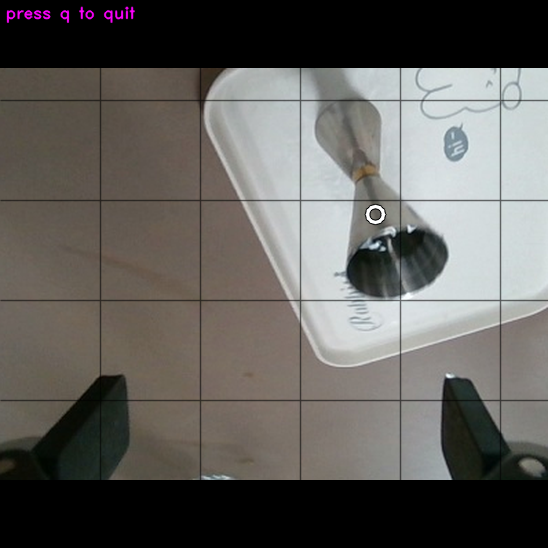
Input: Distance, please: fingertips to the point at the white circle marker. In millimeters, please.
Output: 98
